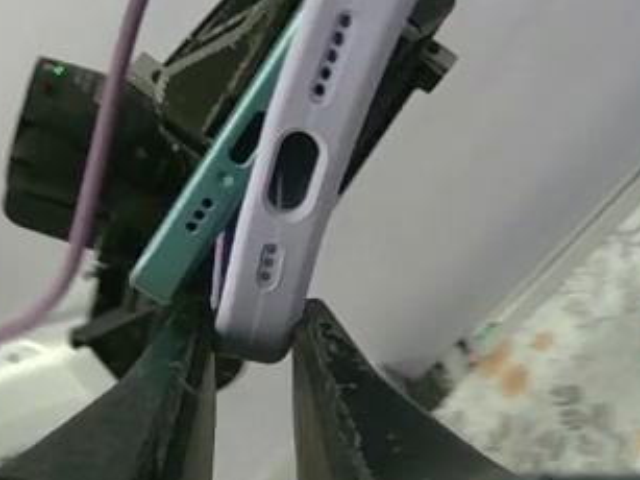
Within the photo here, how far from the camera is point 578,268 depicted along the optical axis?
2.374 ft

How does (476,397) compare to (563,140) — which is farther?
(563,140)

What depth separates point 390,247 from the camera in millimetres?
819

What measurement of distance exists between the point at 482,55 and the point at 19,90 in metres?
0.374

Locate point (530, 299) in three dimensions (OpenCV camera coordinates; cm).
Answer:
(17.0, 4.8, 75.3)

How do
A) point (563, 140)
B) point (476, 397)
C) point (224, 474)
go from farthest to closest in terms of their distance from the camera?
point (224, 474)
point (563, 140)
point (476, 397)

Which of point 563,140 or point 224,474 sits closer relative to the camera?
point 563,140

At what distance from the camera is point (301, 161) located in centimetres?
13.1

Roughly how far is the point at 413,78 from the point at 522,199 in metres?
0.508

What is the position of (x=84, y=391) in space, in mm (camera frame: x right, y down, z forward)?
(-107, 68, 404)

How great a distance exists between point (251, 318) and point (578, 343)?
586 millimetres

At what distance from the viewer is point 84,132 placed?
1.128ft

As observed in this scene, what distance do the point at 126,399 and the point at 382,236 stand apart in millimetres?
719

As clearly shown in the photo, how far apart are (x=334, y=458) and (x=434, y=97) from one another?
0.687m

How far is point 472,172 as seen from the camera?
79.0 cm

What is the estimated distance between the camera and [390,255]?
2.697 ft

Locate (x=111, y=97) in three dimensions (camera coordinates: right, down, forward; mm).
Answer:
(-80, -55, 340)

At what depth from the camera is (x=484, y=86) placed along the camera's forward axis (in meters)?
0.752

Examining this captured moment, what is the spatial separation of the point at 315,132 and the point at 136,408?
0.168 ft

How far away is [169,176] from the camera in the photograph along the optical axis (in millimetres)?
360

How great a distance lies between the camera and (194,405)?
9.6 cm

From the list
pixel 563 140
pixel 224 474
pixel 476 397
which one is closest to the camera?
pixel 476 397
